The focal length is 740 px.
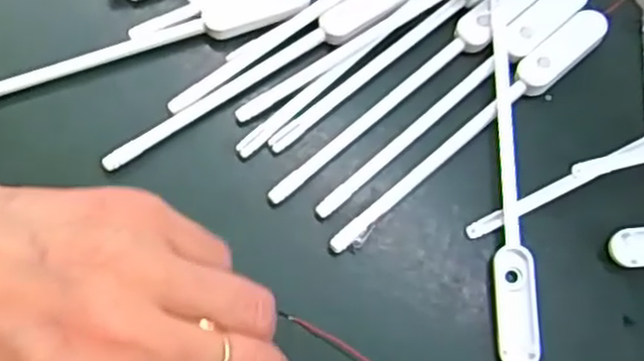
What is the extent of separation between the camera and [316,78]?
0.294 meters

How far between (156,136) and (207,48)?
4.3 cm

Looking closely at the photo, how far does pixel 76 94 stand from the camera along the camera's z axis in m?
0.294

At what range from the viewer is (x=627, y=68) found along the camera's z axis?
316 mm

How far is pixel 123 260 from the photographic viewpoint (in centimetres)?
20.1

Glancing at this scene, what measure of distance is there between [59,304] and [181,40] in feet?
0.454

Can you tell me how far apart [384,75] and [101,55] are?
0.114m

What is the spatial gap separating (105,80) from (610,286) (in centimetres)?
21.3

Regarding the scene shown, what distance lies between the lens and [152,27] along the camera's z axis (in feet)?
0.972

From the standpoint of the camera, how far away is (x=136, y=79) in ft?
0.976

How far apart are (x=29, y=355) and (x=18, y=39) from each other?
0.156 m

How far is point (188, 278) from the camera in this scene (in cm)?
21.1

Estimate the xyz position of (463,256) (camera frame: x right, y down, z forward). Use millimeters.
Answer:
(54, 29, 285)

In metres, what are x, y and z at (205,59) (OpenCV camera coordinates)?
(-0.048, -0.050, 0.300)

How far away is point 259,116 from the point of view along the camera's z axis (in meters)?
0.291

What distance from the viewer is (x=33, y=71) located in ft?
0.946

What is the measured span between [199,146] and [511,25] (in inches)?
5.34

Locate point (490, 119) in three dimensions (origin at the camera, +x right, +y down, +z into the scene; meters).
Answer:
(0.067, -0.024, 0.296)
